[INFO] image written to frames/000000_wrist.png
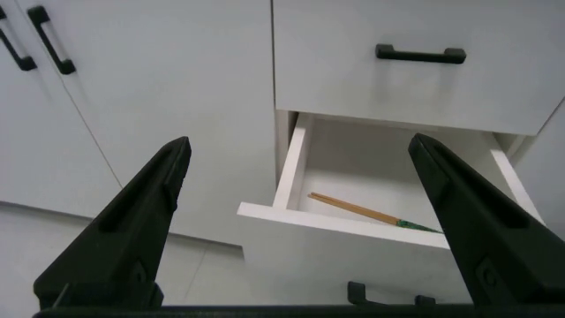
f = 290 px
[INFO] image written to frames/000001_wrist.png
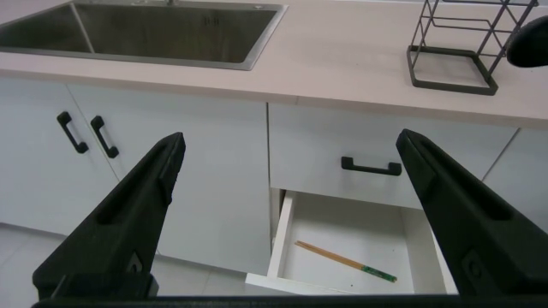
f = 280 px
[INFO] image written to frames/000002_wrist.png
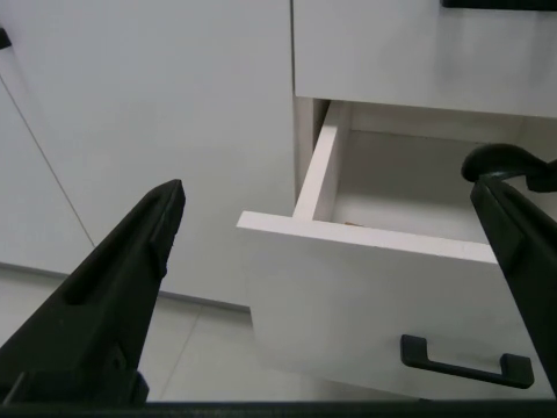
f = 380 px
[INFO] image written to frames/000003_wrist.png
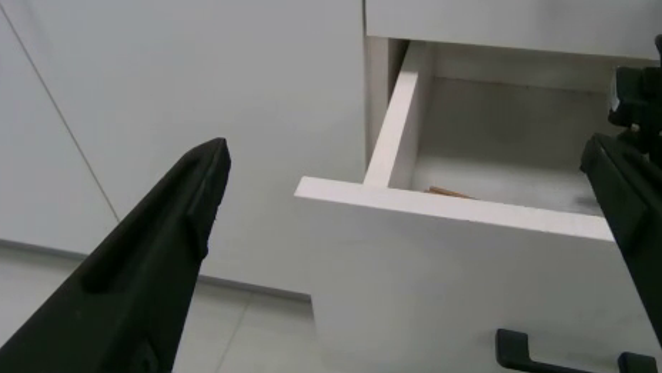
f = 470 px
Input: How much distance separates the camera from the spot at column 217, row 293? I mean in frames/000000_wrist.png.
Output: Approximately 74.2 cm.
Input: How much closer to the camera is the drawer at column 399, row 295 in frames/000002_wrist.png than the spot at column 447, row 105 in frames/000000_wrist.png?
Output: 11.5 cm.
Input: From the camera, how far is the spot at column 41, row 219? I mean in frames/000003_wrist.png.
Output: Approximately 76.8 cm.
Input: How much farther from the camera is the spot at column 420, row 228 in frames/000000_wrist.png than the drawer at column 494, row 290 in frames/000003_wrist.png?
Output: 20.4 cm.
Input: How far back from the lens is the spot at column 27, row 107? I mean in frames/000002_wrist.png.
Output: Approximately 53.2 cm.
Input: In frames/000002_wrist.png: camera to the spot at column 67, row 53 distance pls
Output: Approximately 46.2 cm.
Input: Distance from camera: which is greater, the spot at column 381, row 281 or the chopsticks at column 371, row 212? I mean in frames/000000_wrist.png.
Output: The chopsticks at column 371, row 212.
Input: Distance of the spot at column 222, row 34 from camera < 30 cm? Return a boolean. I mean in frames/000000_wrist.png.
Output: False
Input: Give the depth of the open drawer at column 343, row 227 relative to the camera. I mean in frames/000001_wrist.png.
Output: Approximately 72.8 cm.
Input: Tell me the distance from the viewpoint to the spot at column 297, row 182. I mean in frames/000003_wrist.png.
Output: Approximately 55.7 cm.
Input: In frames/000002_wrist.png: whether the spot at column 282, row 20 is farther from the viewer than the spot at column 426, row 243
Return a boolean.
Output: True
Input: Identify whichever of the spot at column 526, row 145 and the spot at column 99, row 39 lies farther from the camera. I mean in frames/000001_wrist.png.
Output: The spot at column 99, row 39.
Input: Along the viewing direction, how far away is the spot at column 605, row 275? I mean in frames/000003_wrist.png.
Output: Approximately 25.5 cm.
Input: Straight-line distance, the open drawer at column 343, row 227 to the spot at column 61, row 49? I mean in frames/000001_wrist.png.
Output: Approximately 97.6 cm.
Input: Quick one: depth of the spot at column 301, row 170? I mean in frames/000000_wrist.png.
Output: Approximately 50.2 cm.
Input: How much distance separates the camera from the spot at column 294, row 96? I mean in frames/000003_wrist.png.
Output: Approximately 48.0 cm.
